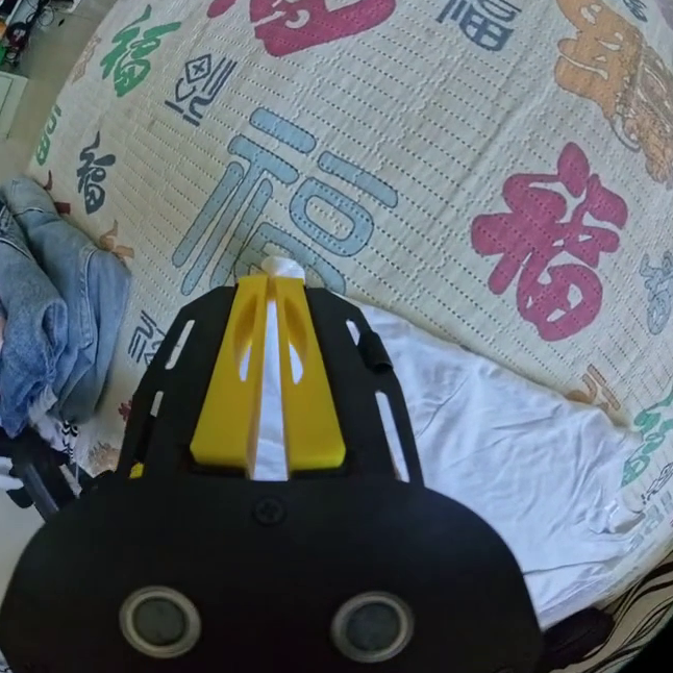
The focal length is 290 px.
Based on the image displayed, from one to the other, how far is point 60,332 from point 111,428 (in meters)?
0.15

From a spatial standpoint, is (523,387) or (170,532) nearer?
(170,532)

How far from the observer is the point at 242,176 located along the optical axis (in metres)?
0.17

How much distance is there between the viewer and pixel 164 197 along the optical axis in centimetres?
18.3

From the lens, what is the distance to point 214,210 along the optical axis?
7.14 inches

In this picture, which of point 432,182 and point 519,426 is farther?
point 519,426

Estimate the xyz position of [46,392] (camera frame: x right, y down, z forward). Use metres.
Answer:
(-0.320, 0.081, 0.226)

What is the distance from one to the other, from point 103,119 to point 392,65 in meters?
0.27

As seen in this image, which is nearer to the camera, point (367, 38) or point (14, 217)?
point (367, 38)

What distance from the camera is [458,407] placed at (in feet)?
0.66

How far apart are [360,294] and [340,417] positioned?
12.4 centimetres

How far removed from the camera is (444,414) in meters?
0.20

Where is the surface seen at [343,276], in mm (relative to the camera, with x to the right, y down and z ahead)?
(5, -37, 185)

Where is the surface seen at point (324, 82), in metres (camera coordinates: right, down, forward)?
(0.001, -0.160, 0.145)

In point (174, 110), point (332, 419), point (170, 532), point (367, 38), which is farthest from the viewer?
point (174, 110)

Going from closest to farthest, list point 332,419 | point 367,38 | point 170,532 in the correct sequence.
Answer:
1. point 170,532
2. point 332,419
3. point 367,38

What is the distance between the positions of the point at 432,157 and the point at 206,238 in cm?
16.2

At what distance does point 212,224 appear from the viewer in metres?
0.18

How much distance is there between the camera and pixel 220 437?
0.207ft

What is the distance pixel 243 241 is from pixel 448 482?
0.791 ft

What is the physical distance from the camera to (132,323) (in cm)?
22.4

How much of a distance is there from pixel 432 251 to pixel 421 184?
0.04m

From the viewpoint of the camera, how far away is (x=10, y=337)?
139 mm
